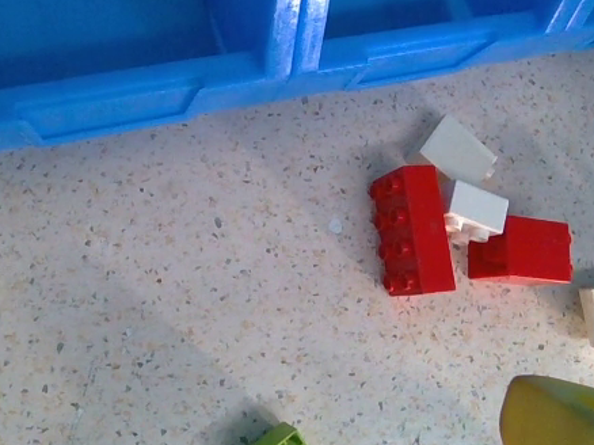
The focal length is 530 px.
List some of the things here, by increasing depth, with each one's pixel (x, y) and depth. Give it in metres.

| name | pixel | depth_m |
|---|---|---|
| red toy brick | [414, 251] | 0.256 |
| white toy brick | [472, 213] | 0.265 |
| red toy brick | [529, 251] | 0.268 |
| white toy brick | [452, 148] | 0.288 |

